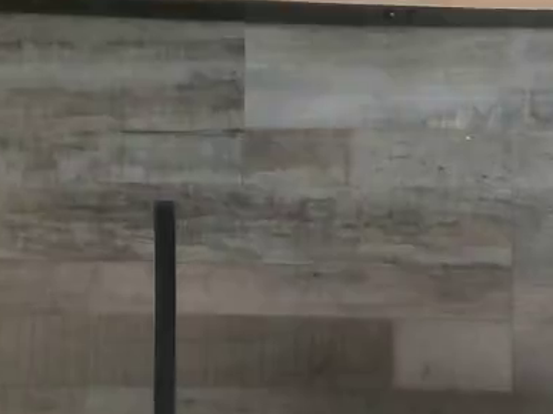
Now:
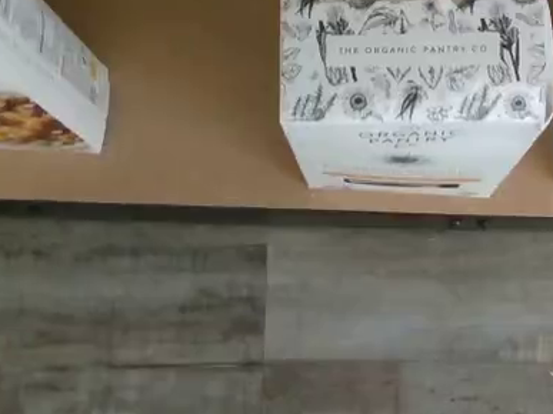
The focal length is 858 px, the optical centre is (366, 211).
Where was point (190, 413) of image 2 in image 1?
[187, 167]
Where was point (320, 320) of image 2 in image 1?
[287, 97]
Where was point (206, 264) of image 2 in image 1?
[197, 54]
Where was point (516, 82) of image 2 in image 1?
out of view
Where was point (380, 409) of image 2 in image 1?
[334, 164]
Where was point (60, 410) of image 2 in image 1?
[87, 164]
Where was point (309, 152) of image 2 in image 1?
out of view
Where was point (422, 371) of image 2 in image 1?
[366, 136]
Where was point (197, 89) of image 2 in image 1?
out of view
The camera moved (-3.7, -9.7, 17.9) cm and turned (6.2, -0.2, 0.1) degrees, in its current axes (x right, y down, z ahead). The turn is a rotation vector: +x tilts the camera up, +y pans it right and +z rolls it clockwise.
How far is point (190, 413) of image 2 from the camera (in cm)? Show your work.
Match in image 1: (187, 167)
Lens distortion: small
Corrected for the turn = (187, 167) rotated by (-6.2, 0.2, -0.1) degrees = (190, 260)
Disparity in y = 260 - 413 = -153 px
Pixels from centre = 260 - 211 = 49 px
Depth = (focal length * move down - pixels from centre * move ahead) / disparity = (858 * (-9.7) - 49 * 17.9) / (-153) = (-8322.6 - 877.1) / (-153) = -9199.7 / (-153) = 60.1 cm
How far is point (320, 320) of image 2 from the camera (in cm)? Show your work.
Match in image 1: (287, 97)
Lens distortion: small
Corrected for the turn = (287, 97) rotated by (-6.2, 0.2, -0.1) degrees = (291, 191)
Disparity in y = 191 - 320 = -129 px
Pixels from centre = 191 - 211 = -20 px
Depth = (focal length * move down - pixels from centre * move ahead) / disparity = (858 * (-9.7) - (-20) * 17.9) / (-129) = (-8322.6 - (-358)) / (-129) = -7964.6 / (-129) = 61.7 cm
